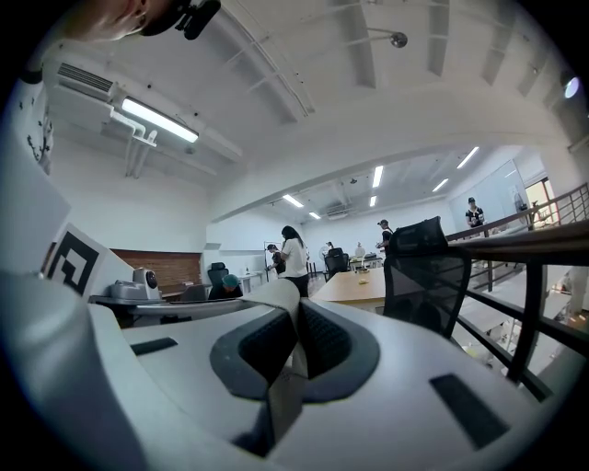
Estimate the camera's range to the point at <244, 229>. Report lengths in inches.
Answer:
169 in
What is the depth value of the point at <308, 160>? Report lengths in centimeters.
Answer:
202 cm
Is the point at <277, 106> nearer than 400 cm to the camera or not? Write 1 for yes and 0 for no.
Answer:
1
